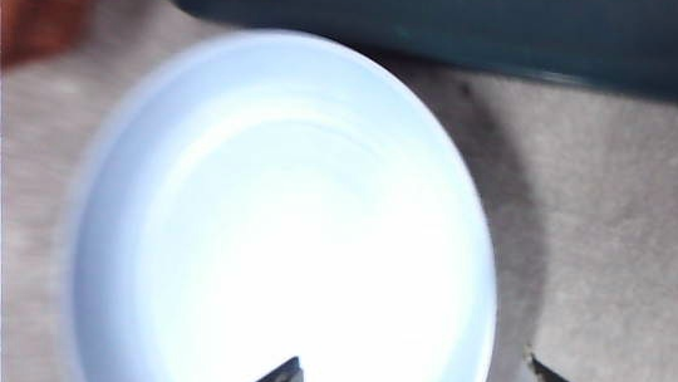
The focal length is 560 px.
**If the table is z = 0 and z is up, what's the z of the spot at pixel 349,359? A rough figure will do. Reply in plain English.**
Measured up from the table, the spot at pixel 349,359 is at 0.00 m.

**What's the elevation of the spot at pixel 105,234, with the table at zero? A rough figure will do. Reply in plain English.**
Measured up from the table, the spot at pixel 105,234 is at 0.02 m.

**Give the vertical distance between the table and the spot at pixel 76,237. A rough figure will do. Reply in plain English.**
The spot at pixel 76,237 is 0.03 m above the table.

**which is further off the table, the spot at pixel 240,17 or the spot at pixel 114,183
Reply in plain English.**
The one that's higher is the spot at pixel 114,183.

